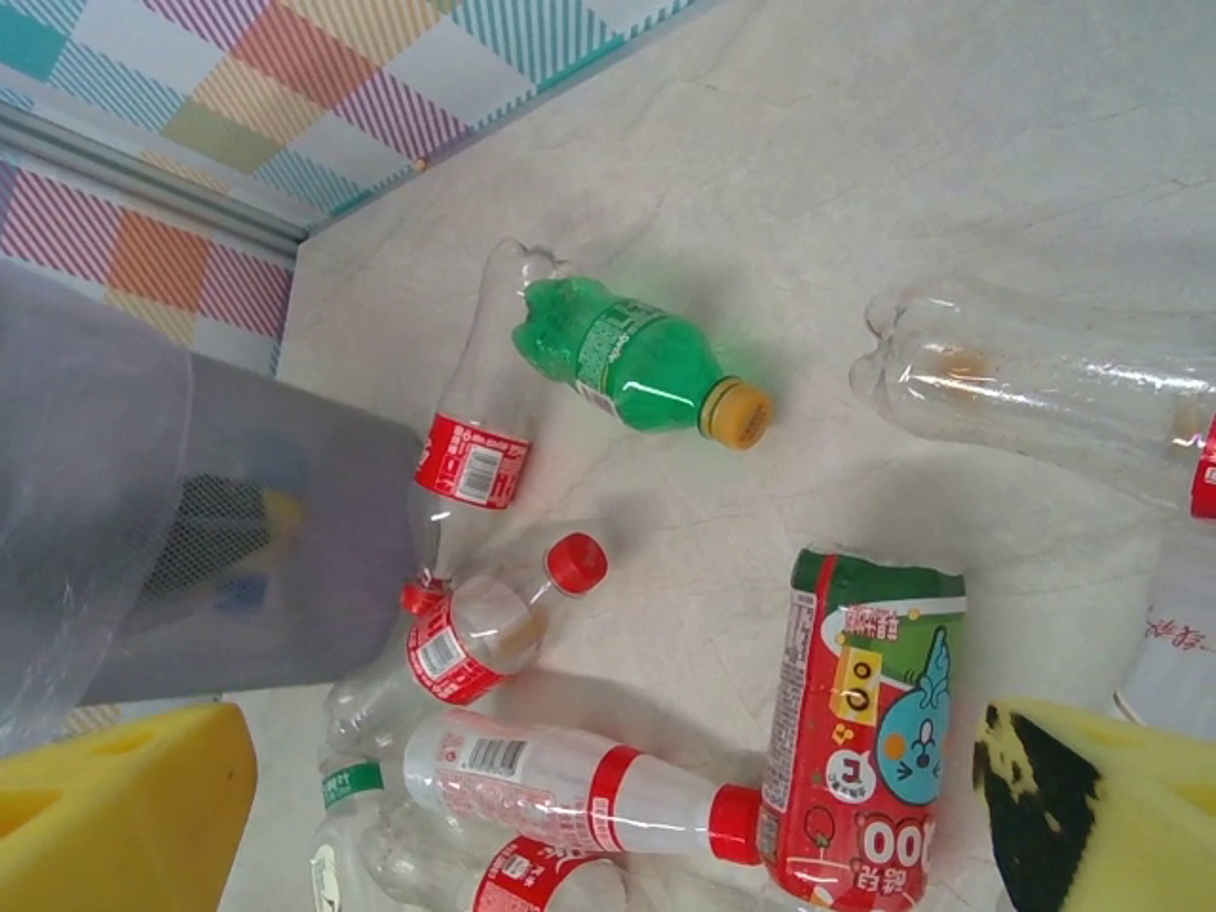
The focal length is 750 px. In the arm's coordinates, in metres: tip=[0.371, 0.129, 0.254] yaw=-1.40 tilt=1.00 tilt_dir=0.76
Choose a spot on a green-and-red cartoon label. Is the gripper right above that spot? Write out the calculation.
Green-and-red cartoon label: at (871, 637)
Spot straight below the gripper: (1054, 713)
Error right in the picture: about -0.040 m
Error up in the picture: about 0.026 m
Picture right, in the arm's axes = (cos(yaw), sin(yaw)) = (cos(-1.40), sin(-1.40)) = (0.170, -0.985)
Picture up, in the arm's axes = (-sin(yaw), cos(yaw)) = (0.985, 0.170)
Move = error right * picture right + error up * picture up = -0.040 * (0.170, -0.985) + 0.026 * (0.985, 0.170) = (0.019, 0.044) m
Target = tip + move = (0.371, 0.129) + (0.019, 0.044) = (0.390, 0.173) m
Length of the move = sqrt(0.019^2 + 0.044^2) = 0.048 m
Lined up (within 0.02 m)? 0.048 >= 0.02, so no
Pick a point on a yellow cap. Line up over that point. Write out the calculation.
Yellow cap: at (736, 413)
Spot straight below the gripper: (1054, 713)
Error right in the picture: about -0.098 m
Error up in the picture: about 0.131 m
Picture right, in the arm's axes = (cos(yaw), sin(yaw)) = (cos(-1.40), sin(-1.40)) = (0.170, -0.985)
Picture up, in the arm's axes = (-sin(yaw), cos(yaw)) = (0.985, 0.170)
Move = error right * picture right + error up * picture up = -0.098 * (0.170, -0.985) + 0.131 * (0.985, 0.170) = (0.112, 0.119) m
Target = tip + move = (0.371, 0.129) + (0.112, 0.119) = (0.483, 0.248) m
Length of the move = sqrt(0.112^2 + 0.119^2) = 0.163 m
Already lined up (within 0.02 m)? 0.163 >= 0.02, so no
